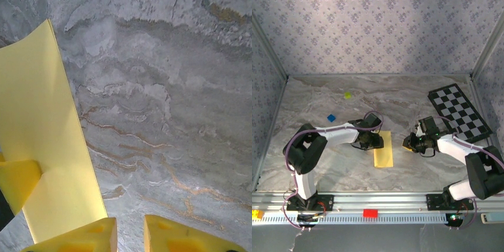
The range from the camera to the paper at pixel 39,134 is 17.8 centimeters.
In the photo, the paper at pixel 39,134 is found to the left of the gripper.
